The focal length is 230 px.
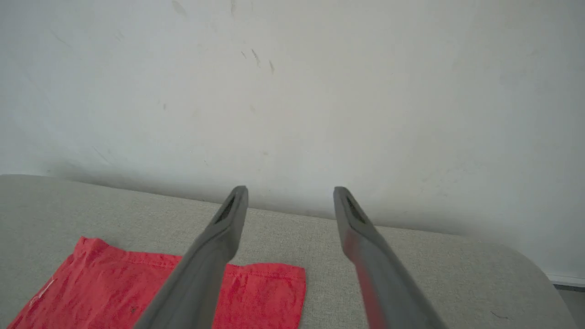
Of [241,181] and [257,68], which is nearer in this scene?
[257,68]

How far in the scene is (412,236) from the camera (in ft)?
1.14

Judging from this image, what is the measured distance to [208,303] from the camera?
0.07 metres

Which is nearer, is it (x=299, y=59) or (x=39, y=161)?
(x=299, y=59)

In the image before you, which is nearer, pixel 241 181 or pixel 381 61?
pixel 381 61

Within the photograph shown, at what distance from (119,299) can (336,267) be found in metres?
0.27

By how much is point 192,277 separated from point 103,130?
51.6 cm

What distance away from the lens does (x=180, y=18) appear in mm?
251

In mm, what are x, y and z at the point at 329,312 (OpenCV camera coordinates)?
(45, 177, 264)

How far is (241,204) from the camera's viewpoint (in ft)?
0.32

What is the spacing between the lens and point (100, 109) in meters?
0.40

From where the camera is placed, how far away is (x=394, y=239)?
13.44 inches

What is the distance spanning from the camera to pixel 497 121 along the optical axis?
0.27 m

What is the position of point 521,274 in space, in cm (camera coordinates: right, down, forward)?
(33.7, 16.4, 31.0)

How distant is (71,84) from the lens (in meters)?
0.36

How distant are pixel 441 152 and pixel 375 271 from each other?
1.046 ft

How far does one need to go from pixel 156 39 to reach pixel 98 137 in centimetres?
31.4
